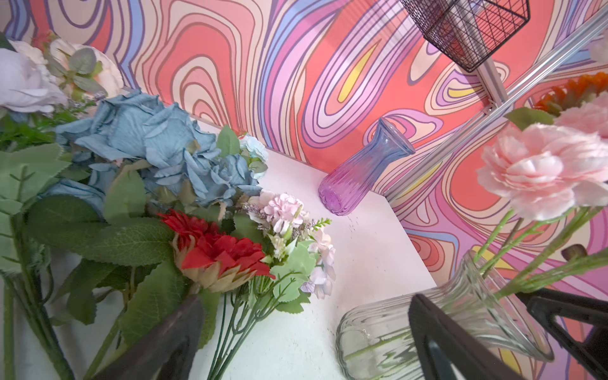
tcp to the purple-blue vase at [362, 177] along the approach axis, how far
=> 0.369 m
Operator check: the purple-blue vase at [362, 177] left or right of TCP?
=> right
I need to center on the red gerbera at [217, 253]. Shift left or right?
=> left
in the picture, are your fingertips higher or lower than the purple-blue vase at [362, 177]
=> lower
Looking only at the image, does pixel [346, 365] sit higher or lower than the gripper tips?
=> lower
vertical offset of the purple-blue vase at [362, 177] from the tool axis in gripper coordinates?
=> down by 0.108 m
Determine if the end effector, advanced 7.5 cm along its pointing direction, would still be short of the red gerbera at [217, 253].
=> nope
